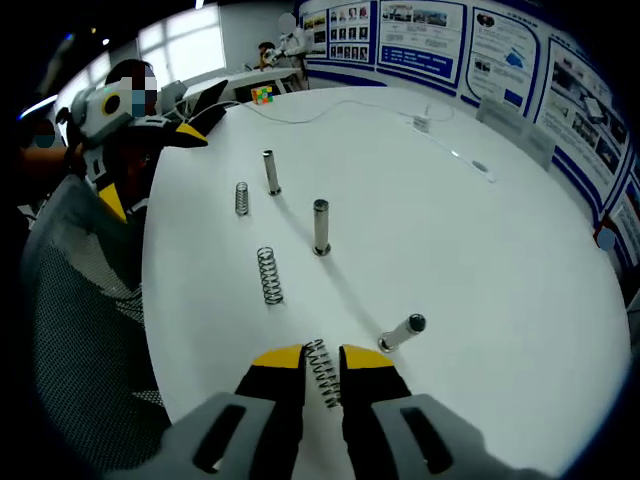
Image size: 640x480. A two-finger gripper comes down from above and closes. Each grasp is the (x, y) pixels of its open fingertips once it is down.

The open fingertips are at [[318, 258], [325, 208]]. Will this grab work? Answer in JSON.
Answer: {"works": true}

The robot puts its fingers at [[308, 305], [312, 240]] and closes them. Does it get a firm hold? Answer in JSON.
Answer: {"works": false, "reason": "finger_hits_object"}

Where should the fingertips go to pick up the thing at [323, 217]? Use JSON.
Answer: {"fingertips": [[292, 219], [353, 243]]}

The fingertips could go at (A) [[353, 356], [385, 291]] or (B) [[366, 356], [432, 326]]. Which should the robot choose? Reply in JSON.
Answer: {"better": "B", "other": "slips"}

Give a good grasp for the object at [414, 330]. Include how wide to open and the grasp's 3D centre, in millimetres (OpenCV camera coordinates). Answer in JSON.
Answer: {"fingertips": [[374, 368], [423, 308]], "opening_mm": 56, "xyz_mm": [51, 60, 123]}

